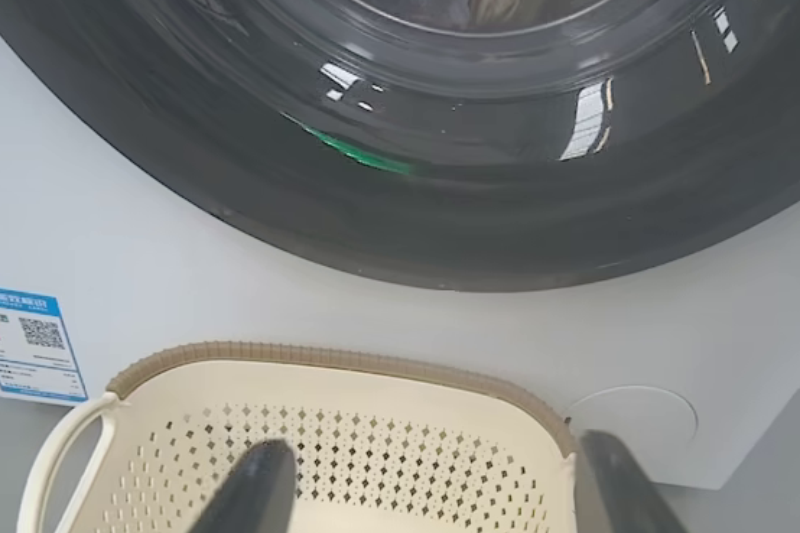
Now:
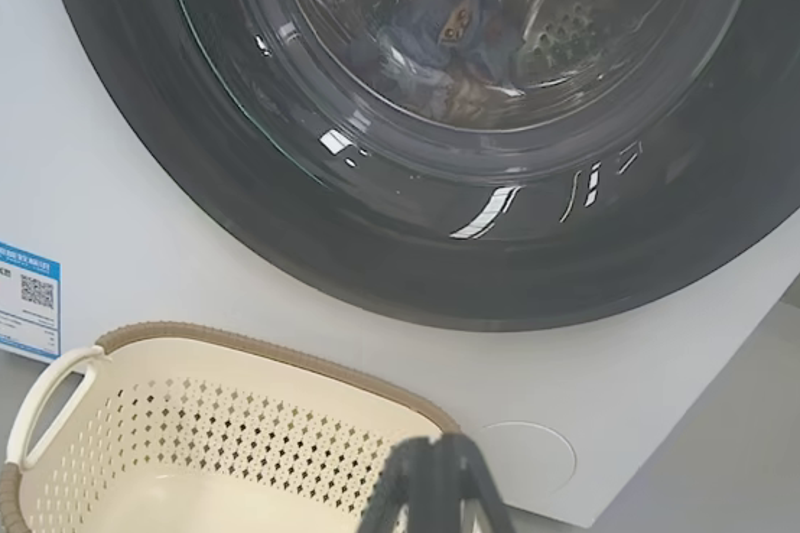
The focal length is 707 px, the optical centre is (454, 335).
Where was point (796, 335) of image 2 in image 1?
out of view
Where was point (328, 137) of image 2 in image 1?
[328, 75]
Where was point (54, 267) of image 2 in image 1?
[51, 303]
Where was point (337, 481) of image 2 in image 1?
[419, 488]
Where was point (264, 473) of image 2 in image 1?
[336, 490]
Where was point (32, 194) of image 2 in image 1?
[1, 224]
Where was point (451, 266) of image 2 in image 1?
[515, 217]
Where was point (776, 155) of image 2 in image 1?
out of view
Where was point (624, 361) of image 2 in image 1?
[752, 292]
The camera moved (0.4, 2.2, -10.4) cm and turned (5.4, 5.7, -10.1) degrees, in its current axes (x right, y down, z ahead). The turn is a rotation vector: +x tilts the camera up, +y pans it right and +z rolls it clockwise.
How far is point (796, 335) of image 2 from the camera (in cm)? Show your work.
Same point in image 1: out of view, so can't triangulate
Depth ≈ 127.4 cm
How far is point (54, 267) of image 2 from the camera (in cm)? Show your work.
Same point in image 1: (51, 303)
Lens distortion: small
Without the rotation = (51, 303) rotated by (-5.4, -5.7, 10.1) degrees = (-39, 289)
Disparity in x = -39 - 54 = -93 px
Pixels from centre = -39 - 454 = -493 px
Depth = (focal length * move right - pixels from centre * move ahead) / disparity = (707 * 0.4 - (-493) * (-10.4)) / (-93) = (282.8 - 5127.2) / (-93) = -4844.4 / (-93) = 52.1 cm
